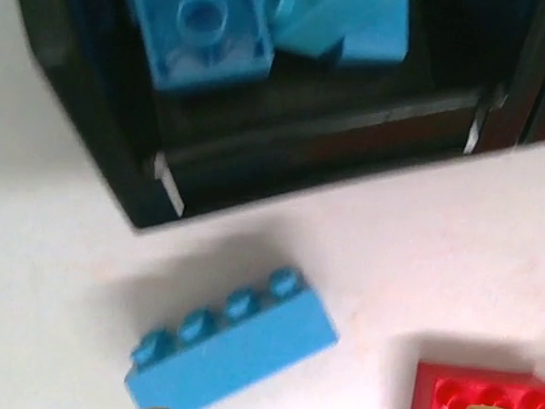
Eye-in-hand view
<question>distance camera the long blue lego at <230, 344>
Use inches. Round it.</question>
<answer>6 inches.</answer>
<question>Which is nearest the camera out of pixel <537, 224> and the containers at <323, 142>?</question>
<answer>The containers at <323, 142>.</answer>
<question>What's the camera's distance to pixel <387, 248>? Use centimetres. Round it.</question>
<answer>19 centimetres.</answer>
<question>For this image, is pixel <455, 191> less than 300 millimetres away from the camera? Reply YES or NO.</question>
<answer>YES.</answer>
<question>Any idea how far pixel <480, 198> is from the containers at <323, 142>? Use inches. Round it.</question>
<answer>3 inches.</answer>
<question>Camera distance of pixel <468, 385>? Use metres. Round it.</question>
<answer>0.18 metres.</answer>
